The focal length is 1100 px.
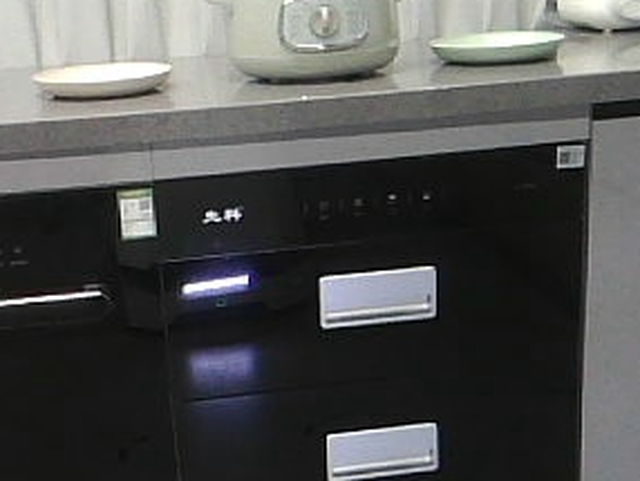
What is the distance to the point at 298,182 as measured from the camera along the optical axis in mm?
1443

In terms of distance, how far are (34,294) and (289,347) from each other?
346 millimetres

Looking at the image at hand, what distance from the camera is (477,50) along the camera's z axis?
5.251 feet

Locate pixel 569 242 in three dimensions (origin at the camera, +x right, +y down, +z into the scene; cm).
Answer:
(33.8, 0.4, 154.2)

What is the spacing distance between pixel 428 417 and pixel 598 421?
0.832ft

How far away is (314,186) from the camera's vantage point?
4.750 ft

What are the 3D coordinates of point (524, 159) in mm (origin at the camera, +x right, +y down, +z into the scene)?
(268, -106, 1497)

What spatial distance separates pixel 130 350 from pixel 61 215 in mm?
203

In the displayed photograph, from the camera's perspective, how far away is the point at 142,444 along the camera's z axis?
1.487 metres

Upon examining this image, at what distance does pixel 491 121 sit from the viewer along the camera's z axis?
4.823ft

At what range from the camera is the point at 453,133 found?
4.814 ft

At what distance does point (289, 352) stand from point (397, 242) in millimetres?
206

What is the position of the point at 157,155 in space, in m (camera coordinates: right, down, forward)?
(-0.204, -0.106, 1.387)

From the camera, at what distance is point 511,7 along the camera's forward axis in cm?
208.9

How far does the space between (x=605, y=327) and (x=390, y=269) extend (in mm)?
327

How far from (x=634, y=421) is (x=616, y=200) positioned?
33.6 centimetres

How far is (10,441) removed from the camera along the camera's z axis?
57.31 inches

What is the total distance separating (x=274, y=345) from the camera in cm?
148.8
